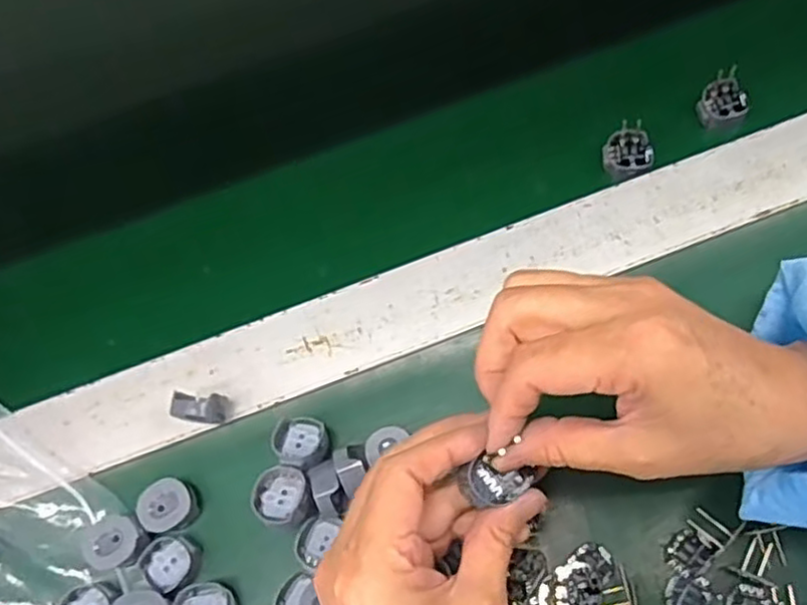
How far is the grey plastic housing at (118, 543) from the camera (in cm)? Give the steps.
Opposite edges: (87, 563), (140, 527)
Real span ≈ 3.3 cm
Apparent span = √((140 - 87)² + (563 - 527)²) = 64 px
Focal length ≈ 710 px
Distance from the camera = focal length × real span / apparent span = 710 × 3.3 / 64 = 36.6 cm
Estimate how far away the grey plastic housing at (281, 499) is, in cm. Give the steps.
Opposite edges: (281, 465), (281, 526)
Real span ≈ 3.1 cm
Apparent span = 526 - 465 = 61 px
Distance from the camera = focal length × real span / apparent span = 710 × 3.1 / 61 = 36.1 cm
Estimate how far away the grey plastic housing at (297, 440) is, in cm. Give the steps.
Opposite edges: (272, 444), (330, 444)
Real span ≈ 3.1 cm
Apparent span = 330 - 272 = 58 px
Distance from the camera = focal length × real span / apparent span = 710 × 3.1 / 58 = 37.9 cm
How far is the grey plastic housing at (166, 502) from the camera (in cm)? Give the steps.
Opposite edges: (135, 507), (198, 507)
Real span ≈ 3.3 cm
Apparent span = 198 - 135 = 63 px
Distance from the camera = focal length × real span / apparent span = 710 × 3.3 / 63 = 37.2 cm
